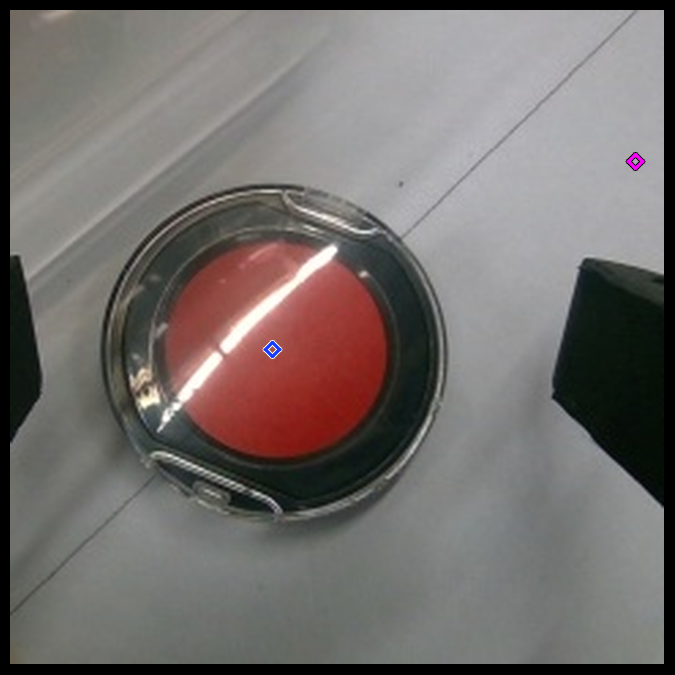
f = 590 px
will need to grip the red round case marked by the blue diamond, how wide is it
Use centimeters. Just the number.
6.2
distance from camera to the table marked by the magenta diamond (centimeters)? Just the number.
13.0
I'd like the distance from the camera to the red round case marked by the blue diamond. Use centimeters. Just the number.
10.9
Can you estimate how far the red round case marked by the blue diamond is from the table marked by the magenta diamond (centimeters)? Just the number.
9.3
